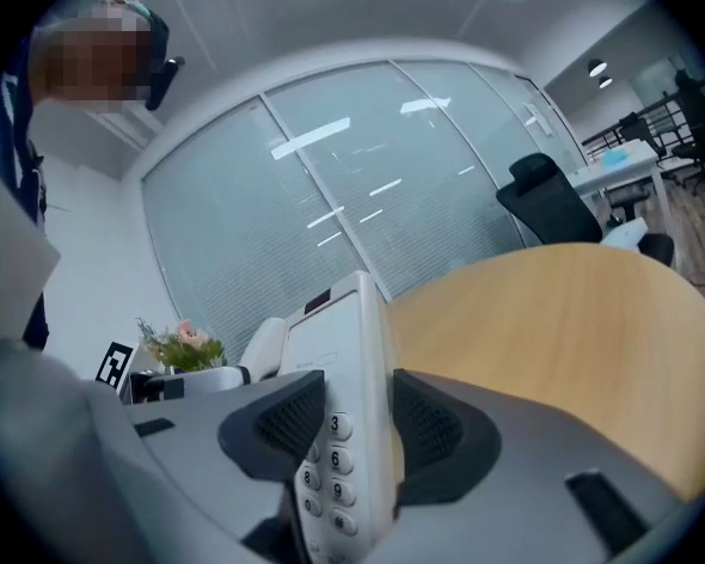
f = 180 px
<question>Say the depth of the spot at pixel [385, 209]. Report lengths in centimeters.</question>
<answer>around 91.8 centimeters</answer>
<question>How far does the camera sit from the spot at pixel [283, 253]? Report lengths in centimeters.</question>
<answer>around 87.2 centimeters</answer>
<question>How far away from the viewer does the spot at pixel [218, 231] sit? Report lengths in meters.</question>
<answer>around 0.838 meters</answer>
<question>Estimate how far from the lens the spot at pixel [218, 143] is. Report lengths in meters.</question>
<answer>around 0.827 meters</answer>
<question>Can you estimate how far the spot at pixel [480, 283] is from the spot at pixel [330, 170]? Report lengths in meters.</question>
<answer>around 0.895 meters</answer>
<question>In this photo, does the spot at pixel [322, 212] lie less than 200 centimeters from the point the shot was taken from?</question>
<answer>yes</answer>
